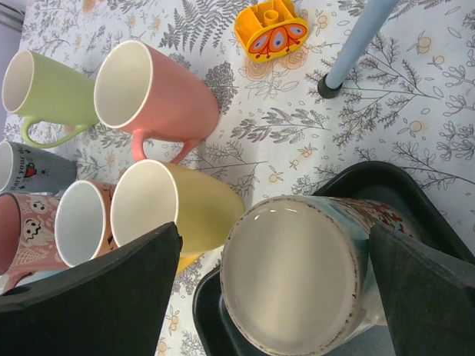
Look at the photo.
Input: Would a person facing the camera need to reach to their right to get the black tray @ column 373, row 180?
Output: No
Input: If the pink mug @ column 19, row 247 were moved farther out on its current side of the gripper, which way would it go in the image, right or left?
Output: Left
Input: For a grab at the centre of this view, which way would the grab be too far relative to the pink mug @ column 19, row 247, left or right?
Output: Right
